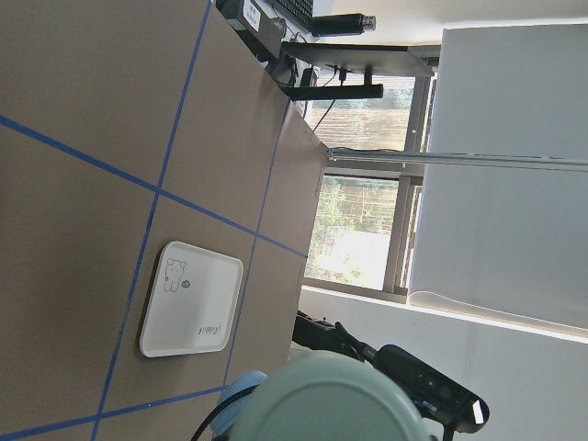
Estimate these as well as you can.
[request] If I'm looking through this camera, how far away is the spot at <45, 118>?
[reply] 570 millimetres
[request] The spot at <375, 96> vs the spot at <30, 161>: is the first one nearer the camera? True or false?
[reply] false
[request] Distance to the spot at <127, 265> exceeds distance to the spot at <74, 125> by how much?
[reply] 124 millimetres
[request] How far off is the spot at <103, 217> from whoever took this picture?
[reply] 676 millimetres
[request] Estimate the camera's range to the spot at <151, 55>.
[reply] 727 millimetres
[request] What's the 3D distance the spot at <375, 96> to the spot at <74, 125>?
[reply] 886 millimetres
